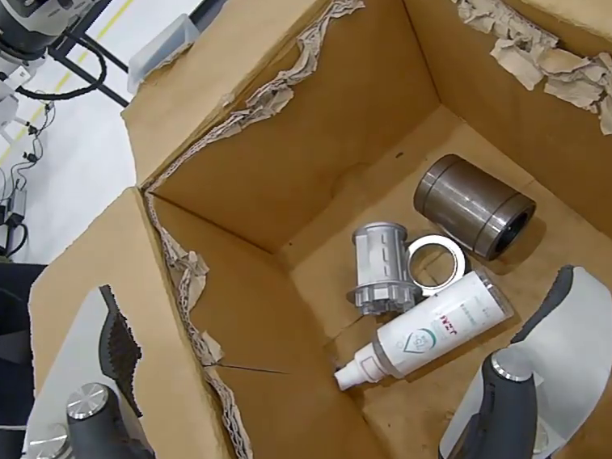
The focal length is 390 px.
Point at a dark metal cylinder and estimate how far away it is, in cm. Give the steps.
Pixel: (474, 206)
Endpoints: (452, 238), (490, 174)
Size in the image = sqrt((490 - 452)^2 + (238 - 174)^2) = 74 px
Physical size ≈ 5.3 cm
Distance = focal length * physical size / size in the image = 390 * 5.3 / 74 = 27.9 cm
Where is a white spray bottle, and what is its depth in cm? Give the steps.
Pixel: (439, 330)
Endpoints: (336, 380), (495, 289)
Size in the image = sqrt((495 - 336)^2 + (380 - 289)^2) = 183 px
Physical size ≈ 13.9 cm
Distance = focal length * physical size / size in the image = 390 * 13.9 / 183 = 29.6 cm
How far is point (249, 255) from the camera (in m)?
0.350
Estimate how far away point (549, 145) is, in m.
0.241
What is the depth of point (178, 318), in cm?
21.4
